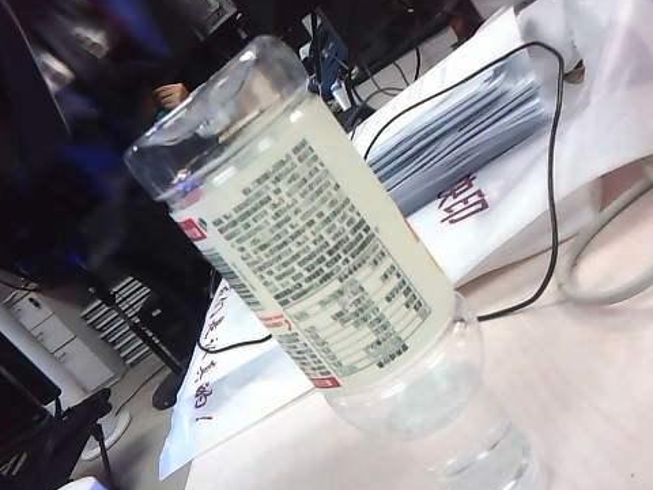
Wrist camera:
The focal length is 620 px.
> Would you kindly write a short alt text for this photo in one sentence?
A clear plastic bottle with a pale printed label is tilted above a cluttered desk.
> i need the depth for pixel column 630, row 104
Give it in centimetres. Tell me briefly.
37.6 centimetres or so.
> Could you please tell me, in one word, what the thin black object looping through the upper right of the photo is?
Cable
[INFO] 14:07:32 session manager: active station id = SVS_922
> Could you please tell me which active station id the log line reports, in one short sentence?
The active station id is SVS_922.
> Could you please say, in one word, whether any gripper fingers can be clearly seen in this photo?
No
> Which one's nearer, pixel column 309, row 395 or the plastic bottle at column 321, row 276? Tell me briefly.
Should be the plastic bottle at column 321, row 276.
